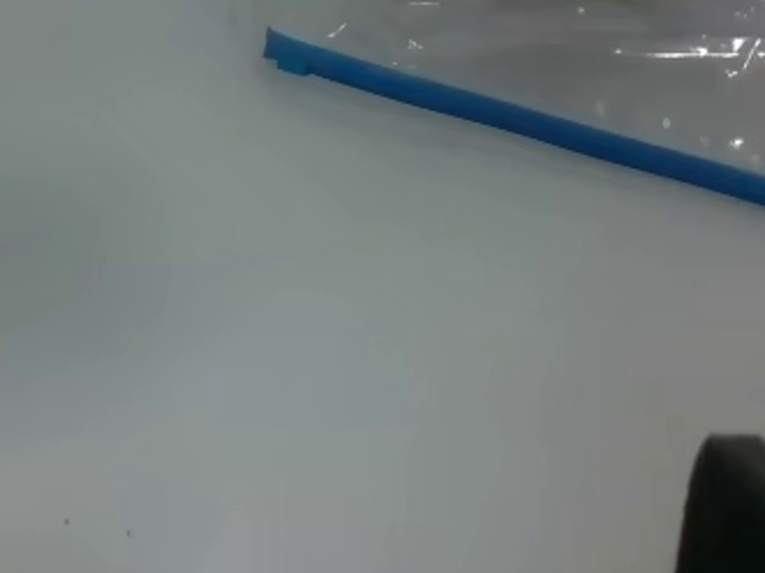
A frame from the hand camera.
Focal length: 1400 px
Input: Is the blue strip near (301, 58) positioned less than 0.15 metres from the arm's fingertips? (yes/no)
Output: no
